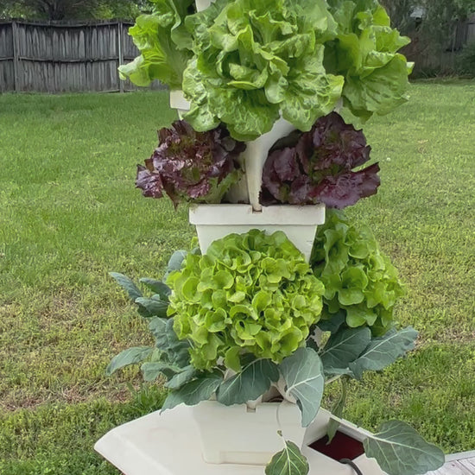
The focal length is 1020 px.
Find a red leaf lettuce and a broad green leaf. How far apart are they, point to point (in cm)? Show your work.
Red leaf lettuce: at (191, 165), depth ≈ 164.0 cm
Broad green leaf: at (304, 381), depth ≈ 160.4 cm
Gap across the image ≈ 38.5 cm
Depth gap = 164.0 − 160.4 = 3.6 cm
Distance = √(gap across the image² + depth gap²) = √(38.5² + 3.6²) = 38.7 cm
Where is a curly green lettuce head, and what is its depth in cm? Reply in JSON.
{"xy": [245, 299], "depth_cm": 162.5}
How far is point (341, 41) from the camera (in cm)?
162.1
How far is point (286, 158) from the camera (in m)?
1.650
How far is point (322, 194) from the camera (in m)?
1.648
